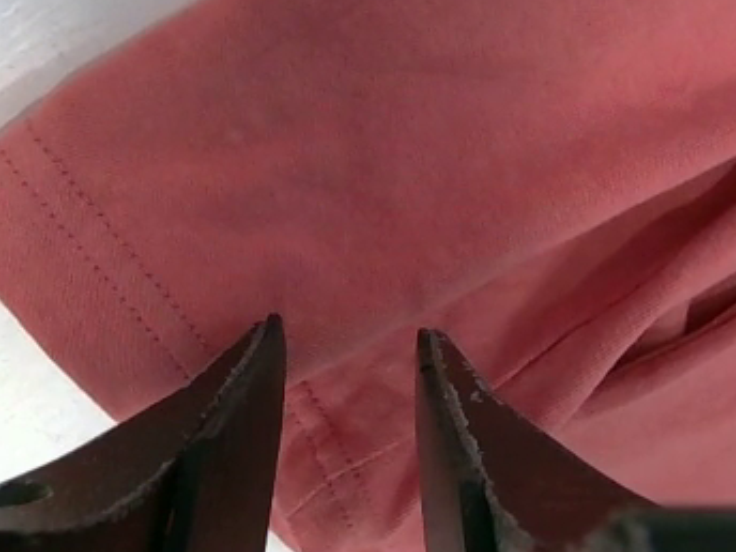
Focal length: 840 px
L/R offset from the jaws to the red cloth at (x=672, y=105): 6 cm to the right
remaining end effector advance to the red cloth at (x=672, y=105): 4 cm
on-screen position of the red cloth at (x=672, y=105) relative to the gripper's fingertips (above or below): above
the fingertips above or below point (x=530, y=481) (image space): above
